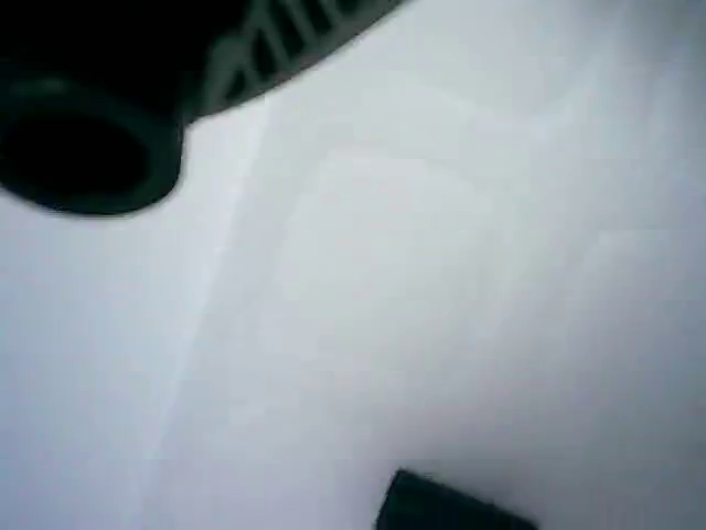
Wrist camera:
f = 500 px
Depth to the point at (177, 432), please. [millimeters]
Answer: 252
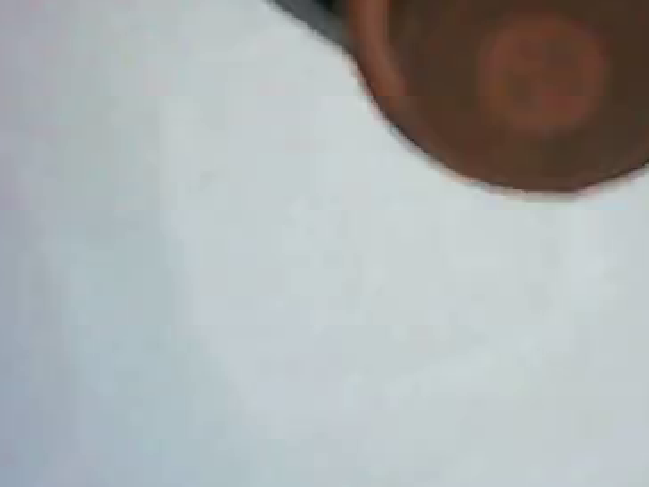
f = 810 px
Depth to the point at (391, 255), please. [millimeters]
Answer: 237
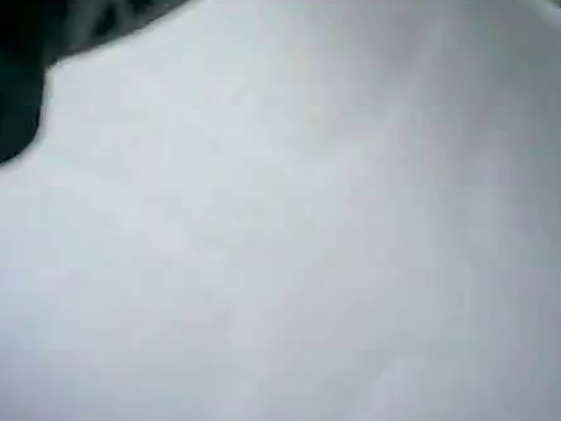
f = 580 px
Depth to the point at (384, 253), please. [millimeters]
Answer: 196
